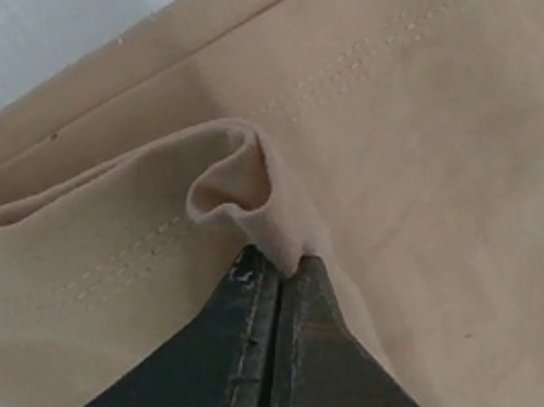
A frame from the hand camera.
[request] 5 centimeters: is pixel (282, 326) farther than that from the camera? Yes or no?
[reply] yes
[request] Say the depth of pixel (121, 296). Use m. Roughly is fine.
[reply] 0.19 meters
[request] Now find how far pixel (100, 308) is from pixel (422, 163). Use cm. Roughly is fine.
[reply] 8 centimeters
